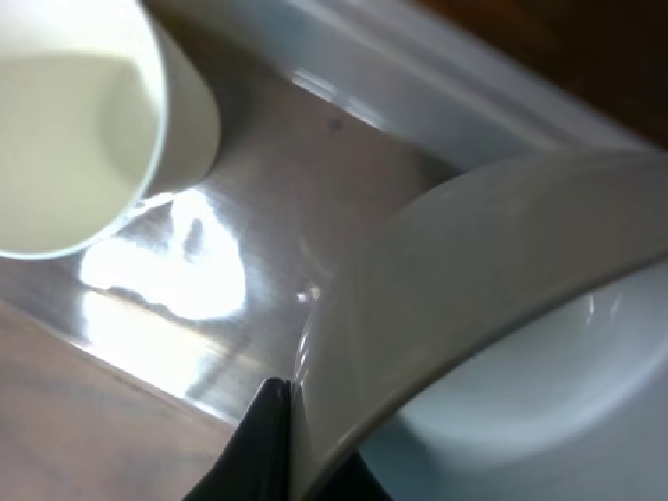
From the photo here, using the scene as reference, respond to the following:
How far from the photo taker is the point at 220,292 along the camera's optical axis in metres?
0.208

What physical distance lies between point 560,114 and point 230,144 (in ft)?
0.447

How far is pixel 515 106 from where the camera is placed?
0.191 metres

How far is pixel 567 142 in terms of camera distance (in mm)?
194

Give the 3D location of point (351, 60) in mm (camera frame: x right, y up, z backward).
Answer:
(7, 77, -185)

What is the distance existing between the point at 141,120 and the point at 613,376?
185 mm

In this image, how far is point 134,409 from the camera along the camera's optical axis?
0.733ft

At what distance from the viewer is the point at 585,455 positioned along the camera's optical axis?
13.9 centimetres

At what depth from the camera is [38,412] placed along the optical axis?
0.734 ft

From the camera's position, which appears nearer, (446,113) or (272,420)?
(272,420)

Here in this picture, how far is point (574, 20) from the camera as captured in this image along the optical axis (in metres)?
0.183

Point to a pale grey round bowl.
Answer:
(543, 306)

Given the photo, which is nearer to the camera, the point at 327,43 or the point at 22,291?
the point at 327,43

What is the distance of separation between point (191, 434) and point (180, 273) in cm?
8.7

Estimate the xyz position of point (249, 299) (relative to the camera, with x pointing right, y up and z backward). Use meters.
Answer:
(-0.040, -0.023, -0.209)

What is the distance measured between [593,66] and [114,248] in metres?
0.217

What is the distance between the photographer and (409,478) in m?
0.130

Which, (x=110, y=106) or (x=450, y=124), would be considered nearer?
(x=110, y=106)
